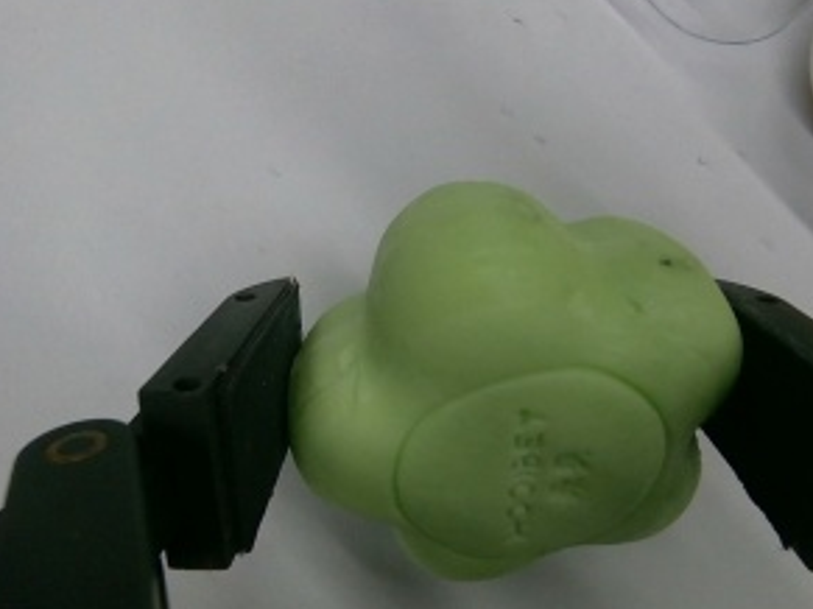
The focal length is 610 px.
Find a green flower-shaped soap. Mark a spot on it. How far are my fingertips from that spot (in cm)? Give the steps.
Where the fingertips would meet: at (491, 331), depth ≈ 11.2 cm
Green flower-shaped soap: at (512, 384), depth ≈ 7.0 cm
Ahead = object depth − fingertip depth = 7.0 − 11.2 = -4.2 cm
Right of the fingertips ≈ -0.1 cm
Down from the fingertips ≈ 0.4 cm
Total distance = √(ahead² + right² + down²) = √((-4.2)² + (-0.1)² + 0.4²) = 4.2 cm
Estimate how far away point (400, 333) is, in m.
0.071
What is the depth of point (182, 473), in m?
0.066
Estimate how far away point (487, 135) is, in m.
0.136
